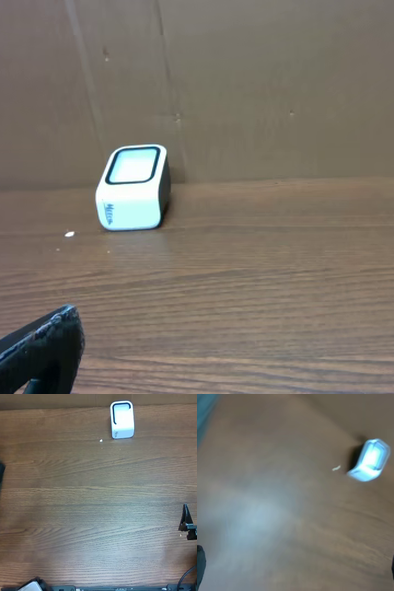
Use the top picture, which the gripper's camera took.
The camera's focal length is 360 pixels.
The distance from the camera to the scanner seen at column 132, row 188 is 51.4 cm.
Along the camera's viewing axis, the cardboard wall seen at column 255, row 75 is 56.2 cm out.
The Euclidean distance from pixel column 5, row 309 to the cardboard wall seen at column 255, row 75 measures 45.7 cm.
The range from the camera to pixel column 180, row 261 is 44.1 cm.
